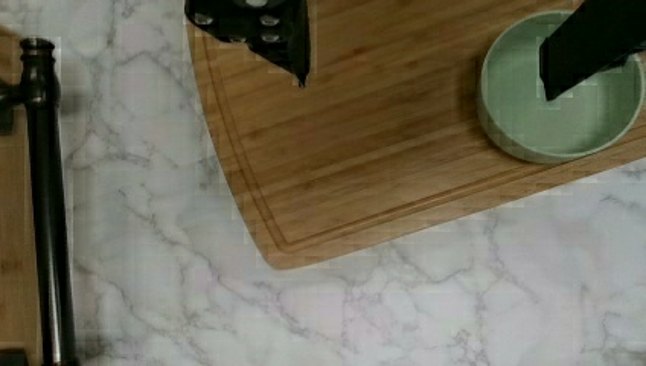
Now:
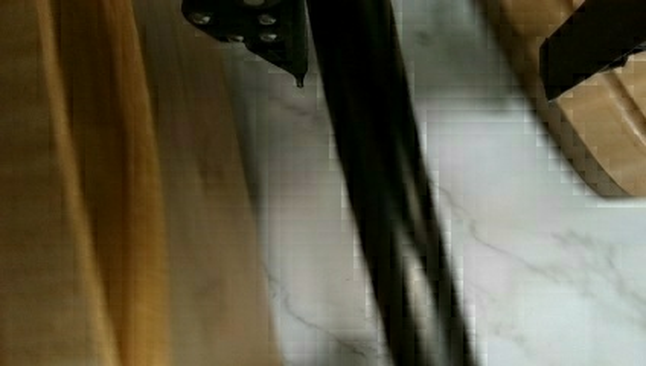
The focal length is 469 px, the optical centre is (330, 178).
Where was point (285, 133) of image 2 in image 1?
[138, 227]
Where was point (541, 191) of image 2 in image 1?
[250, 262]
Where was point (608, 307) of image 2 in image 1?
[274, 319]
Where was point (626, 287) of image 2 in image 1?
[283, 310]
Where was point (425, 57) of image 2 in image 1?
[205, 195]
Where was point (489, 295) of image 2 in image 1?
[222, 310]
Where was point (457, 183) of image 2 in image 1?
[213, 256]
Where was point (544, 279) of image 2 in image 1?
[247, 304]
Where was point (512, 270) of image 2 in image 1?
[233, 299]
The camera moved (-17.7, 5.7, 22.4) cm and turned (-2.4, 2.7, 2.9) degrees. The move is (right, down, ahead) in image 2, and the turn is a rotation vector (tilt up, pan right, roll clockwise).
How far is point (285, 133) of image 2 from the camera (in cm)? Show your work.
Same point in image 1: (138, 227)
Lens distortion: small
With the camera's turn undone = (138, 227) rotated by (2.4, -2.7, -2.9) degrees = (115, 218)
Disparity in x = 115 − 285 = -170 px
Pixels from centre = 115 − 330 = -215 px
Depth = (focal length × move right − pixels from centre × move ahead) / disparity = (469 × (-17.7) − (-215) × 22.4) / (-170) = (-8301.3 − (-4816)) / (-170) = -3485.3 / (-170) = 20.5 cm
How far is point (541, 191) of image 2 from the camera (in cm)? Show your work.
Same point in image 1: (250, 262)
Lens distortion: small
With the camera's turn undone = (250, 262) rotated by (2.4, -2.7, -2.9) degrees = (232, 247)
Disparity in x = 232 − 541 = -309 px
Pixels from centre = 232 − 330 = -98 px
Depth = (focal length × move right − pixels from centre × move ahead) / disparity = (469 × (-17.7) − (-98) × 22.4) / (-309) = (-8301.3 − (-2195.2)) / (-309) = -6106.1 / (-309) = 19.8 cm
